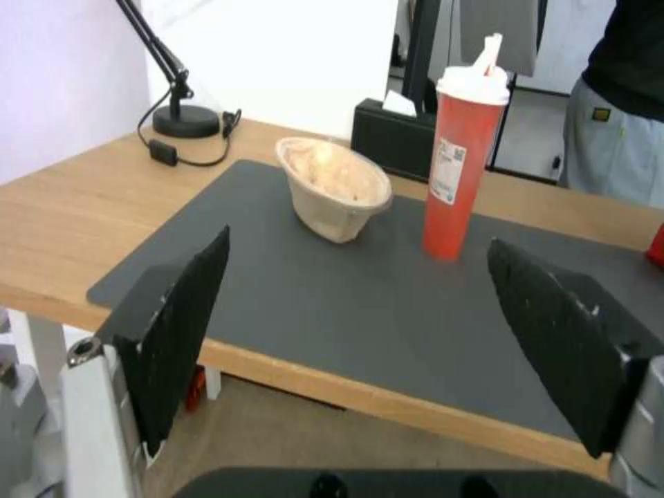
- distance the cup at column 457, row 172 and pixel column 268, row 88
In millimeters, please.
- 646 mm.
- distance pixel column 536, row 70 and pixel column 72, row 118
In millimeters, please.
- 3128 mm.
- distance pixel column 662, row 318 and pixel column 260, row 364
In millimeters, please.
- 518 mm.
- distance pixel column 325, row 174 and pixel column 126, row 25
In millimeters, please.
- 802 mm.
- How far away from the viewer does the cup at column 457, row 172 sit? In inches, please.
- 16.6 in.
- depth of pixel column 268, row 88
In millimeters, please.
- 912 mm.
